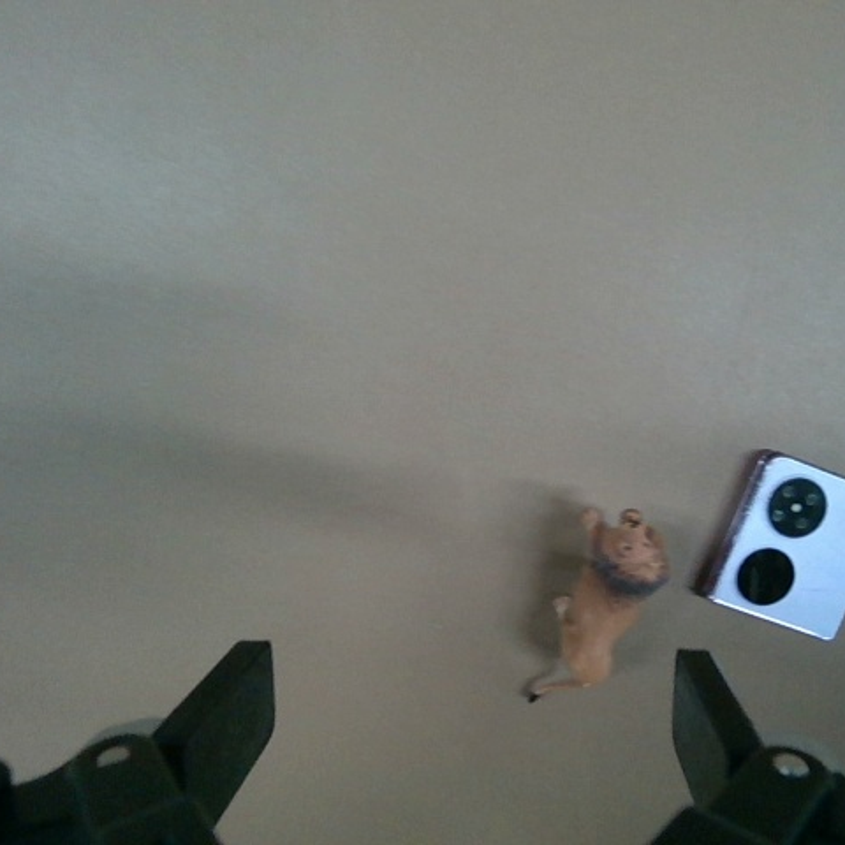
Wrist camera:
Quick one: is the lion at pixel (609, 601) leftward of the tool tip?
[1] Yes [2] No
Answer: [2] No
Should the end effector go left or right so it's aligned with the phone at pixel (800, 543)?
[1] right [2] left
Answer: [1] right
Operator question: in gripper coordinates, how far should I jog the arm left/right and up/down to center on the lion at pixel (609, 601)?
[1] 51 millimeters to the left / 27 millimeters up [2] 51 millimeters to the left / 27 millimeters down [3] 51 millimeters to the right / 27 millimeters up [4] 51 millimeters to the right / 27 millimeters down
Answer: [4] 51 millimeters to the right / 27 millimeters down
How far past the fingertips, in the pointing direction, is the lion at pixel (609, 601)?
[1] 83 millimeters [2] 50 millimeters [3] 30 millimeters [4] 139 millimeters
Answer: [4] 139 millimeters
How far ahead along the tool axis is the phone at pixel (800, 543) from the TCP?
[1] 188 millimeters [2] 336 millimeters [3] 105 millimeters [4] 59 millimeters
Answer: [1] 188 millimeters
